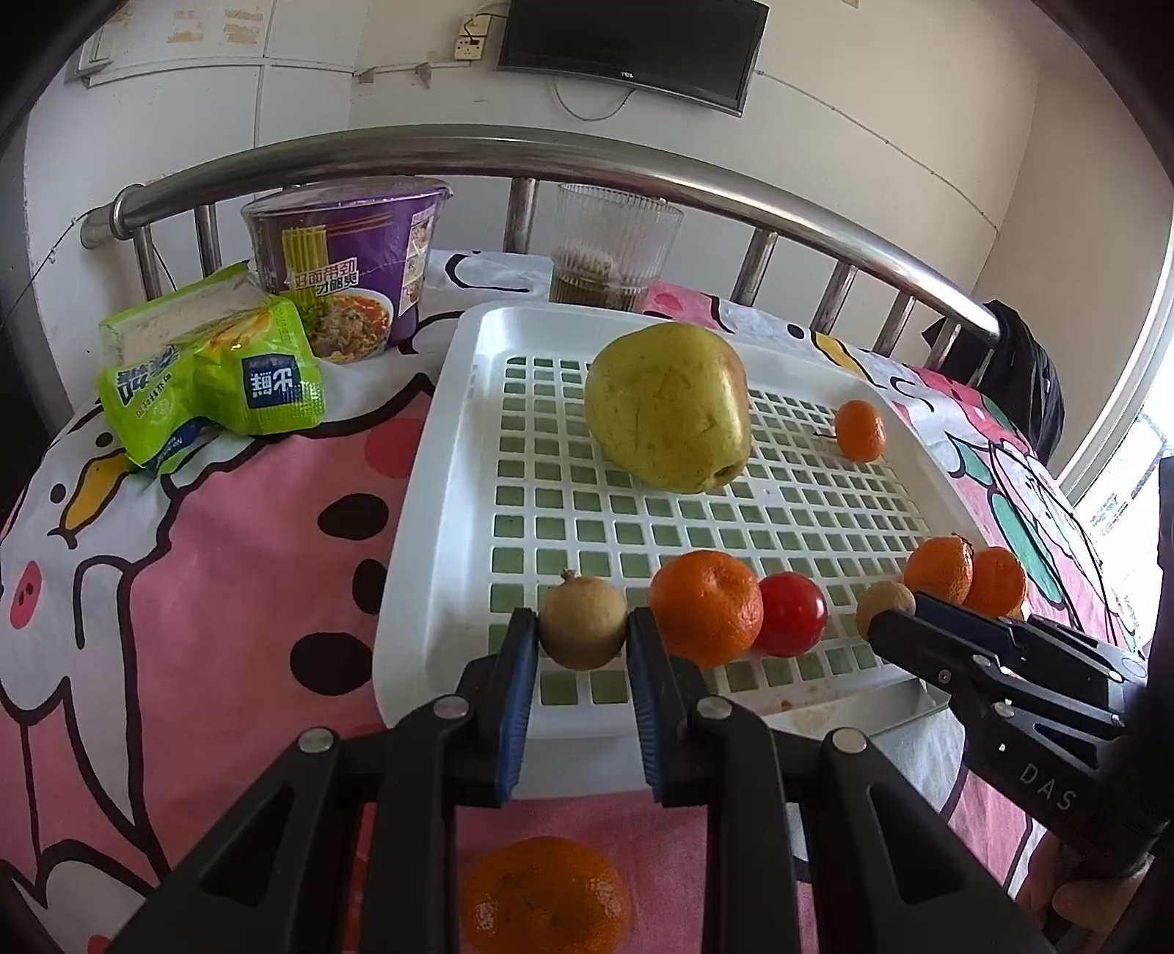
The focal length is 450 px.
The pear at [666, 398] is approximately 6cm in width.
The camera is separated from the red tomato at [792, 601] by 13cm.
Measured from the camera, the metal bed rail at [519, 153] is 35cm away.
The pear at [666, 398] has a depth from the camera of 16cm.
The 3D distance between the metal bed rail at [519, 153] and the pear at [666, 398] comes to 38cm.
